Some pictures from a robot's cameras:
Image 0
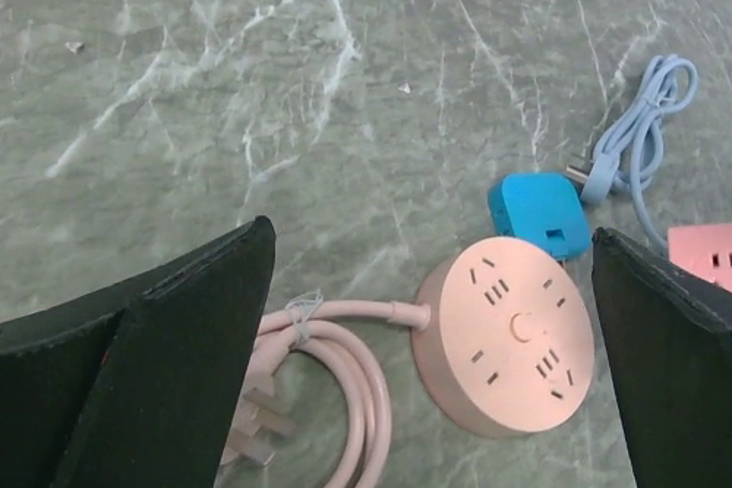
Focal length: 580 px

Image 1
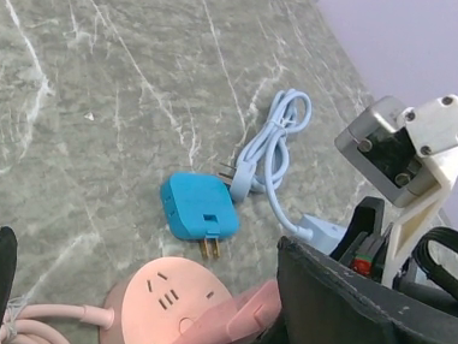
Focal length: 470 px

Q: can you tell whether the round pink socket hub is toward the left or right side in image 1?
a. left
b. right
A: a.
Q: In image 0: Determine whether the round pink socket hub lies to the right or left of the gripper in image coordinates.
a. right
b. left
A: a.
